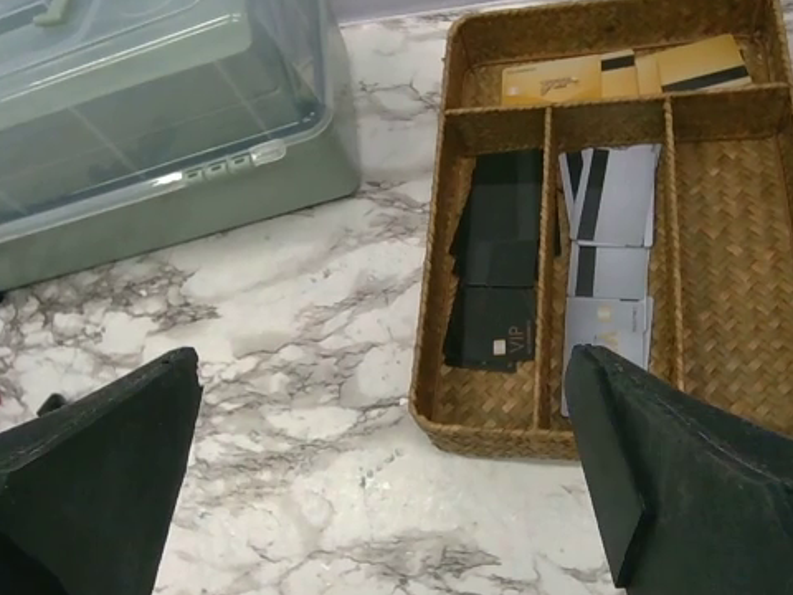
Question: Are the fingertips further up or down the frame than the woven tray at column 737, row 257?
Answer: down

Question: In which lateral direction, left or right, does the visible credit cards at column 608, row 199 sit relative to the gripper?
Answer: right

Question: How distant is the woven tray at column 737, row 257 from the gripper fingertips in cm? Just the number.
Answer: 39.3

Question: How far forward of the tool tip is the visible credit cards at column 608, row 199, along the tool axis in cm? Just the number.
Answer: 28.9

